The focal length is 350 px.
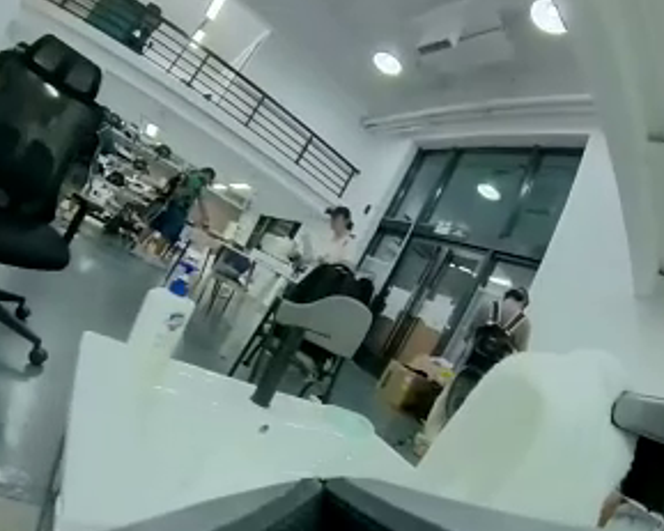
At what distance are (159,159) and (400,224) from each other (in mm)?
4383

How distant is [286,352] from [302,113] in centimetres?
682.7

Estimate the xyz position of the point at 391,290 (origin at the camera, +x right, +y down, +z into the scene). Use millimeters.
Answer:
(1005, 416, 5784)

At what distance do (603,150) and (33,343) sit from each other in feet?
18.855

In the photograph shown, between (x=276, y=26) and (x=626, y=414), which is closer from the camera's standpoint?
(x=626, y=414)

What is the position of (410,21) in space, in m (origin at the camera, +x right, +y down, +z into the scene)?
(1.265, -3.937, 5.043)

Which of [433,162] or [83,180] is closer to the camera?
[83,180]

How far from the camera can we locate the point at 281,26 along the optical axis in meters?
5.858

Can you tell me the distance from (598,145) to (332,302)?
4.641m

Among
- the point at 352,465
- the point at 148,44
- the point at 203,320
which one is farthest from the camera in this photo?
the point at 148,44

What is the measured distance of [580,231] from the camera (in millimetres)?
3719

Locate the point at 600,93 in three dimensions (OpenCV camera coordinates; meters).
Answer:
(1.402, -0.935, 1.507)

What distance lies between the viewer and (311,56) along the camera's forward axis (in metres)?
6.497

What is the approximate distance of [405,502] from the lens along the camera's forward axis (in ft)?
0.268

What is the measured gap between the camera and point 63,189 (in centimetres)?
123.8

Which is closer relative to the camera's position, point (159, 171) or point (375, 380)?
point (375, 380)

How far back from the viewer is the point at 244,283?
3532 millimetres

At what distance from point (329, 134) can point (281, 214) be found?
1964mm

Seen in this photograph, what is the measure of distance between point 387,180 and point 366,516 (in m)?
6.932

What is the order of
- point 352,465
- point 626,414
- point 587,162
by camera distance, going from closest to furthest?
1. point 626,414
2. point 352,465
3. point 587,162

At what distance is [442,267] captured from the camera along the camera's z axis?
533.3 centimetres

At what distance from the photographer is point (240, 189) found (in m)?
6.364

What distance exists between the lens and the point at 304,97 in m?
6.638
